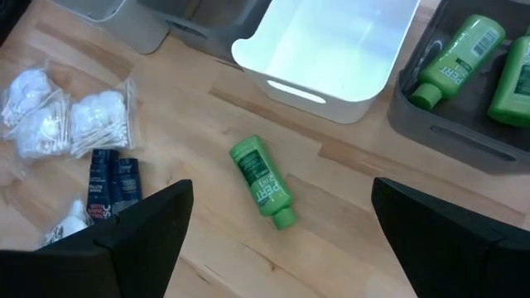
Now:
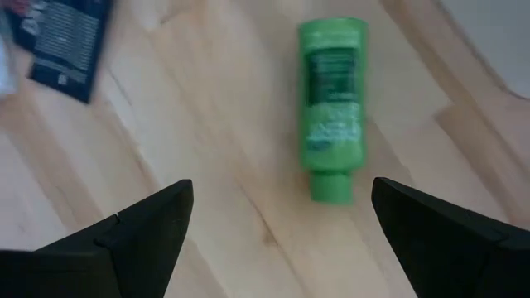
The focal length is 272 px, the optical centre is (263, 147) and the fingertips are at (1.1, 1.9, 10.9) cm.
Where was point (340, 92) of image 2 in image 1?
[260, 171]
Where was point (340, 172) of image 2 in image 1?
[283, 208]
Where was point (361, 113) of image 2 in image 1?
[276, 175]
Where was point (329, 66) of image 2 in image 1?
[249, 163]
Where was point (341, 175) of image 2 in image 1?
[283, 209]
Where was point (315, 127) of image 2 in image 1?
[258, 193]
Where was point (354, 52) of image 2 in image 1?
[257, 151]
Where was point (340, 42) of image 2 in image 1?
[249, 150]
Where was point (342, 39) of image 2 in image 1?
[249, 148]
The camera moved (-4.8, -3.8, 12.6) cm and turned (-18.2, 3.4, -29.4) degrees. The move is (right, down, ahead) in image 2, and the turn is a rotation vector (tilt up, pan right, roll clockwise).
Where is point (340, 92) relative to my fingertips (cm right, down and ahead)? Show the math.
In image 1: (260, 171)
Lens distortion: small
Corrected for the turn = (260, 171) rotated by (18.2, -3.4, 29.4) degrees = (255, 78)
Disparity in x = 255 − 340 = -85 px
Pixels from centre = 255 − 263 = -8 px
Depth = (focal length × move right − pixels from centre × move ahead) ÷ disparity = (272 × (-4.8) − (-8) × 12.6) ÷ (-85) = (-1305.6 − (-100.8)) ÷ (-85) = -1204.8 ÷ (-85) = 14.2 cm
Right of the camera = (x − centre x) × depth ÷ focal length = (340 − 263) × 14.2 ÷ 272 = 4.0 cm
Down from the camera = (y − centre y) × depth ÷ focal length = (92 − 147) × 14.2 ÷ 272 = -2.9 cm
From the fingertips = (right, down, depth) − fingertips = (4.0, -2.9, 14.2) − (1.1, 1.9, 10.9) = (2.9, -4.8, 3.3) cm
Between the fingers? no
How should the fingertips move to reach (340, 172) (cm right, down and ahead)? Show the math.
In image 1: (283, 208)
Lens distortion: small
Corrected for the turn = (283, 208) rotated by (18.2, -3.4, 29.4) degrees = (257, 122)
Disparity in x = 257 − 340 = -83 px
Pixels from centre = 257 − 263 = -6 px
Depth = (focal length × move right − pixels from centre × move ahead) ÷ disparity = (272 × (-4.8) − (-6) × 12.6) ÷ (-83) = (-1305.6 − (-75.6)) ÷ (-83) = -1230 ÷ (-83) = 14.8 cm
Right of the camera = (x − centre x) × depth ÷ focal length = (340 − 263) × 14.8 ÷ 272 = 4.2 cm
Down from the camera = (y − centre y) × depth ÷ focal length = (172 − 147) × 14.8 ÷ 272 = 1.4 cm
From the fingertips = (right, down, depth) − fingertips = (4.2, 1.4, 14.8) − (1.1, 1.9, 10.9) = (3.1, -0.5, 3.9) cm
Between the fingers? no
